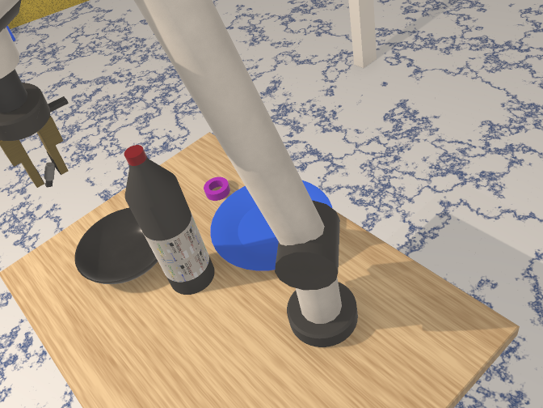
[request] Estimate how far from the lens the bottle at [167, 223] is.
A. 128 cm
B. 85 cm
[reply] B. 85 cm
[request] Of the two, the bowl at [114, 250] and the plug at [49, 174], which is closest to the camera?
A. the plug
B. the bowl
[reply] A. the plug
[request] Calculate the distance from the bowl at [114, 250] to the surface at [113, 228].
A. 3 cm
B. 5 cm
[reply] B. 5 cm
